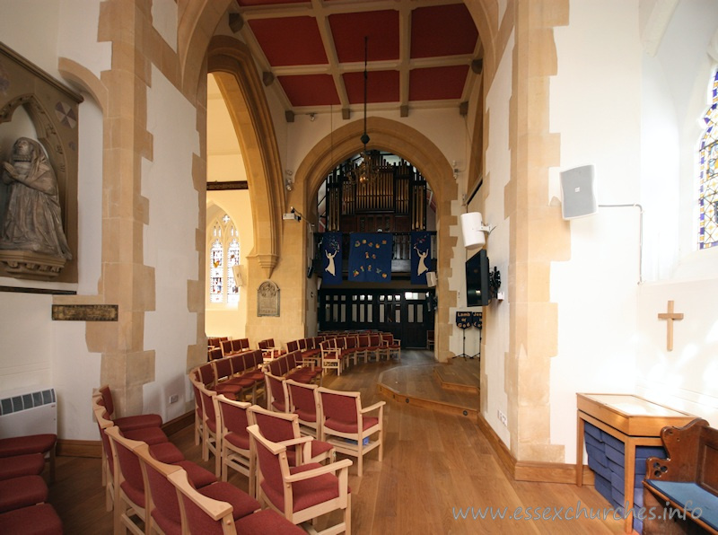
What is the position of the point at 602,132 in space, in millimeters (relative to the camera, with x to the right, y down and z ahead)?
(2016, -1118, 3027)

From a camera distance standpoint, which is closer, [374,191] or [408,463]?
[408,463]

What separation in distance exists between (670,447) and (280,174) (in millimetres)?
8394

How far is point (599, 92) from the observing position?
120 inches

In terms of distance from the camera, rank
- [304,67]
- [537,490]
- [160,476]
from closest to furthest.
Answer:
[160,476] < [537,490] < [304,67]

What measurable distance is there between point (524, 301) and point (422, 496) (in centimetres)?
171

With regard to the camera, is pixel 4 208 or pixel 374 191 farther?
pixel 374 191

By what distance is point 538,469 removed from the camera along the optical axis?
2.91 metres

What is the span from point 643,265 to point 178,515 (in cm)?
354

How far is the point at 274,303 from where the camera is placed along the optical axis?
30.2ft

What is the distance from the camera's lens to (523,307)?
304cm

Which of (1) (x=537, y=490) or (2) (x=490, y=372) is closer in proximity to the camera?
(1) (x=537, y=490)

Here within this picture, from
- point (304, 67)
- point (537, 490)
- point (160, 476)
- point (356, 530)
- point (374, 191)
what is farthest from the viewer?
point (374, 191)

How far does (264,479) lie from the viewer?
2197 millimetres

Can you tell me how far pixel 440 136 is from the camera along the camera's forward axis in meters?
9.00

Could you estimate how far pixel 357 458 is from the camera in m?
3.27

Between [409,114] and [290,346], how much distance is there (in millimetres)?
6291

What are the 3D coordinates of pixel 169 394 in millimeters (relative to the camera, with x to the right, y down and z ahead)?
(-2027, 1356, 3906)

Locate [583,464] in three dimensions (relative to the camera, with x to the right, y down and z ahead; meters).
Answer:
(1.76, 1.54, 2.87)

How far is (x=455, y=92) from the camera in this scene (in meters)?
8.53

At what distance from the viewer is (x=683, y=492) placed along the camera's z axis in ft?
6.81

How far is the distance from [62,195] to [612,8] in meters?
5.11

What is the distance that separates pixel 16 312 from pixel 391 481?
3.43 m
